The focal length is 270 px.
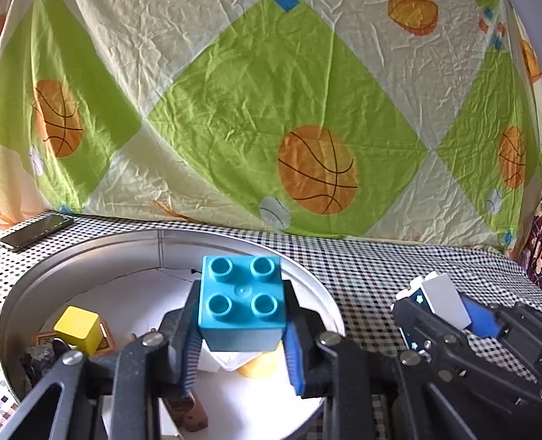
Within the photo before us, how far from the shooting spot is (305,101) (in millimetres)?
424

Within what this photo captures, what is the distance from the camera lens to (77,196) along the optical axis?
42.6cm

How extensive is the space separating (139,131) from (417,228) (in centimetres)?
60.2

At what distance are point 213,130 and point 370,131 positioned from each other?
0.280 meters

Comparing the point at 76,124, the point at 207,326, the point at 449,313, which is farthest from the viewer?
the point at 76,124

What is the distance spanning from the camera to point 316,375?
0.070 metres

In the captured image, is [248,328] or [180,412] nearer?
[248,328]

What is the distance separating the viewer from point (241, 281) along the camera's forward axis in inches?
3.93

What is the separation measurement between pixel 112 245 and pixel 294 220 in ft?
1.106

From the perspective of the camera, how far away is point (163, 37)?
1.182ft

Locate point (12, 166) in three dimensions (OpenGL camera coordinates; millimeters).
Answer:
(-588, 127, -395)

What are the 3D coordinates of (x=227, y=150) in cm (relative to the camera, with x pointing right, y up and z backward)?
(-7.4, 11.9, -44.9)

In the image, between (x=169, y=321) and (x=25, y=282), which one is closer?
(x=169, y=321)

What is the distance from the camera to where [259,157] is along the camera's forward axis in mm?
452

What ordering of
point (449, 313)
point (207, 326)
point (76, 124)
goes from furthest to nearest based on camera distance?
point (76, 124)
point (449, 313)
point (207, 326)

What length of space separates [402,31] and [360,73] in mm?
153

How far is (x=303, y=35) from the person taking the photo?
1.259 feet

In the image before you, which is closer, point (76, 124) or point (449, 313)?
point (449, 313)

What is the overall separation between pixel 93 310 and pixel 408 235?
58.7 cm

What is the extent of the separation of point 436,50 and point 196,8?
1.576ft

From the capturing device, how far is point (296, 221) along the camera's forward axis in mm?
519

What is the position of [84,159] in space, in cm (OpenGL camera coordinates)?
(-35.5, 11.8, -42.0)

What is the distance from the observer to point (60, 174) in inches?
15.97
